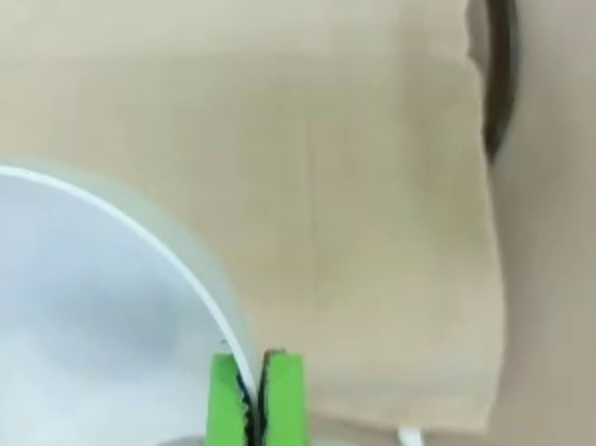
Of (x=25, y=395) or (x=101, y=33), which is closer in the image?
(x=25, y=395)

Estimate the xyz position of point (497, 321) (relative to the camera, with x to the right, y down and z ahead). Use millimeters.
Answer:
(90, 44, 318)

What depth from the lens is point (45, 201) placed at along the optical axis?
0.508 ft

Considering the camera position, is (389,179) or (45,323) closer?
(45,323)

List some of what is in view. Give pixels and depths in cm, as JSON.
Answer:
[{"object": "bowl", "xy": [19, 323], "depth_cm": 17.1}, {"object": "mat", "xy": [141, 7], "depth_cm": 31.0}]

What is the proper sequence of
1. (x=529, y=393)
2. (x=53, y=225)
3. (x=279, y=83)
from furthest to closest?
1. (x=529, y=393)
2. (x=279, y=83)
3. (x=53, y=225)

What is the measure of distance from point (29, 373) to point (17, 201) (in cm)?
4.9

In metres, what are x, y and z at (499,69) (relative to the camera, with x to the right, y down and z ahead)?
(0.081, -0.061, 0.281)

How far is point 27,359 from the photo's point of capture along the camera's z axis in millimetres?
175

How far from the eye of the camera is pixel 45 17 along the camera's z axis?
31.8 centimetres

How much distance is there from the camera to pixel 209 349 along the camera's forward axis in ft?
0.542

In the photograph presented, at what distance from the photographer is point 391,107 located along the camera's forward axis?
0.313 meters

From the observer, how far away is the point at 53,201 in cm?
15.5

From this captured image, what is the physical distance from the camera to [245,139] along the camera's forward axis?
325mm

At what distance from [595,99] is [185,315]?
236 mm

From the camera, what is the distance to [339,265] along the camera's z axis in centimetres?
33.2

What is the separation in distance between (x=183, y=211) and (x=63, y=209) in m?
0.183

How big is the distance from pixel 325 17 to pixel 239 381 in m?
0.210
